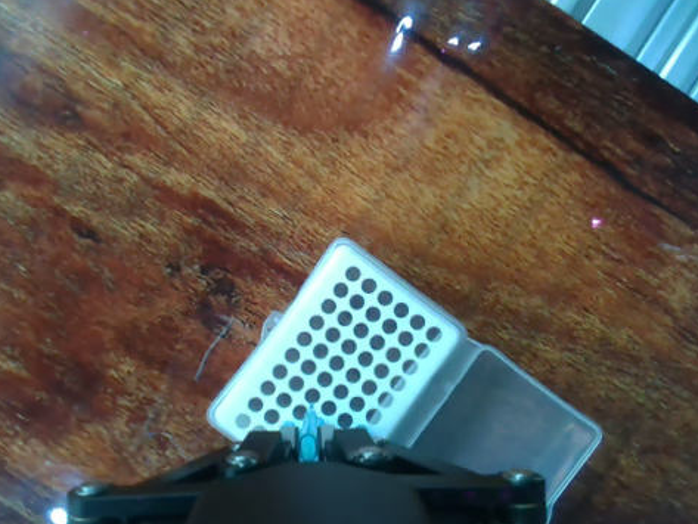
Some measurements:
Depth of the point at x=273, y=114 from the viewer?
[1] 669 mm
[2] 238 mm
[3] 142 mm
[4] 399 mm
4
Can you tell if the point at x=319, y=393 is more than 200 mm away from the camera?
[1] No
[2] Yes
2
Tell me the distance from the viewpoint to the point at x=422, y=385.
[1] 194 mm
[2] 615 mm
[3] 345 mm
3
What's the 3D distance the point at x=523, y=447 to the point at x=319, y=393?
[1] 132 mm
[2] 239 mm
1
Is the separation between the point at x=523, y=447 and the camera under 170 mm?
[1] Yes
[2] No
2
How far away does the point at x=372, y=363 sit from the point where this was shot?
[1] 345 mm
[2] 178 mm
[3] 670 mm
1
